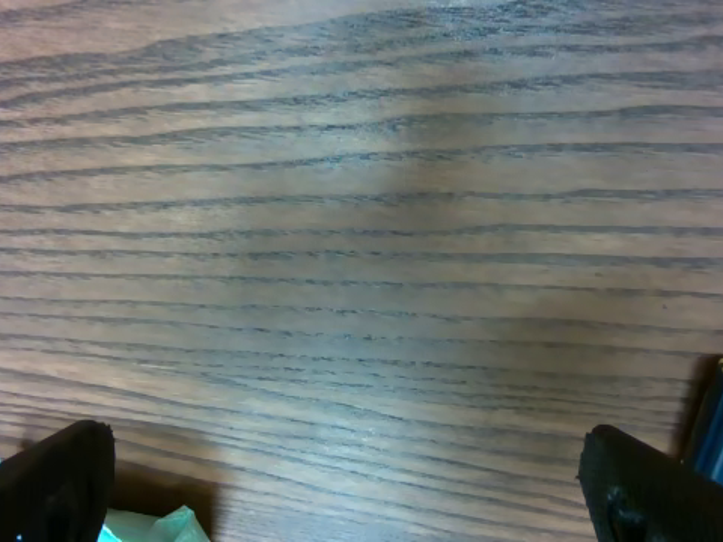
[request] Estimate the true distance between the spot at x=109, y=473 and the spot at x=405, y=262. Answer in centimeters.
[reply] 8.8 cm
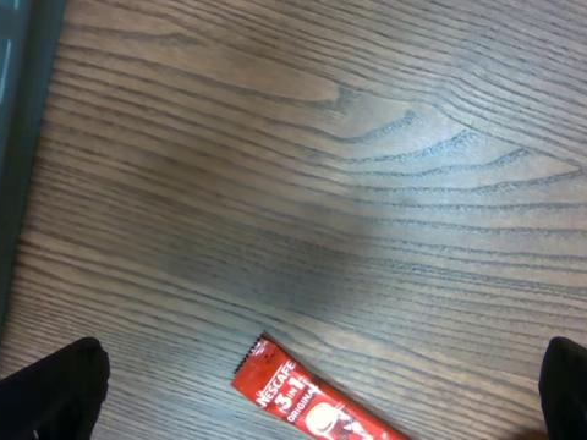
[request] Estimate the true distance between the red Nescafe sachet near x=312, y=410 and the spot at x=493, y=147. Answer in centimeters.
[reply] 17.2 cm
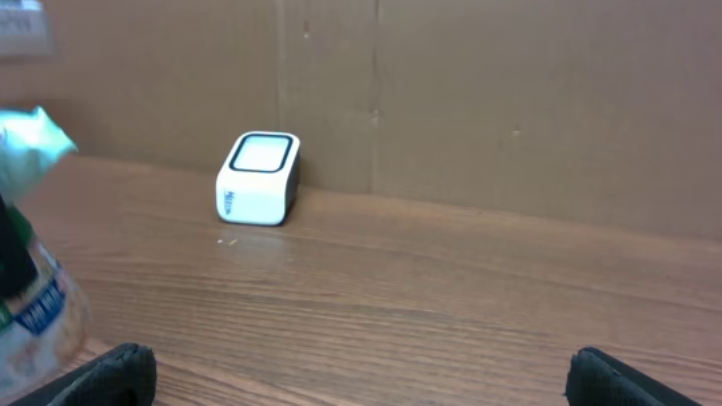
[request] Estimate the true distance between the spot at x=315, y=130 and the cardboard wall near x=542, y=91. Answer in centimeters.
[reply] 31.4 cm
